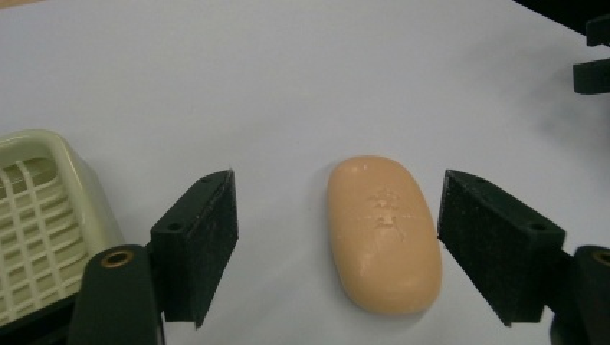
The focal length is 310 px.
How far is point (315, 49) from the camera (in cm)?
28.3
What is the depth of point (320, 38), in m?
0.295
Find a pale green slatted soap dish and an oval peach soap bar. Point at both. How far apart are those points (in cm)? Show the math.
Pale green slatted soap dish: pixel (39, 222), depth ≈ 15.1 cm
Oval peach soap bar: pixel (381, 233), depth ≈ 15.6 cm
Offset in the image plane ≈ 16.8 cm
Depth offset = 15.6 - 15.1 = 0.5 cm
Distance = √(offset in the image plane² + depth offset²) = √(16.8² + 0.5²) = 16.8 cm
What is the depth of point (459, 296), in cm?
16.7
